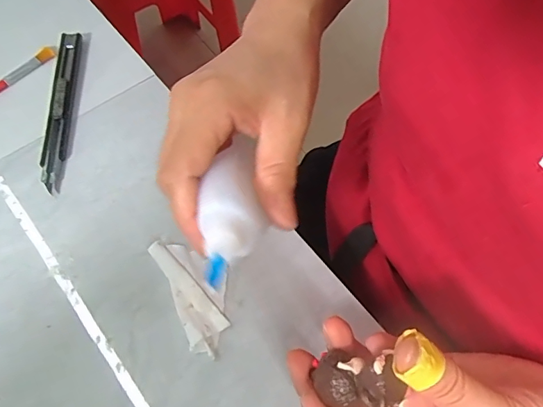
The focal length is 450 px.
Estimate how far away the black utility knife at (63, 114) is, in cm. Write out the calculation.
Opposite edges: (74, 33), (49, 191)
True size parallel to the image plane: about 12.0 cm
Size in pixels = sqrt((74 - 49)^2 + (191 - 33)^2) = 160 px
Depth = focal length * true size / size in pixels = 450 * 12.0 / 160 = 33.8 cm
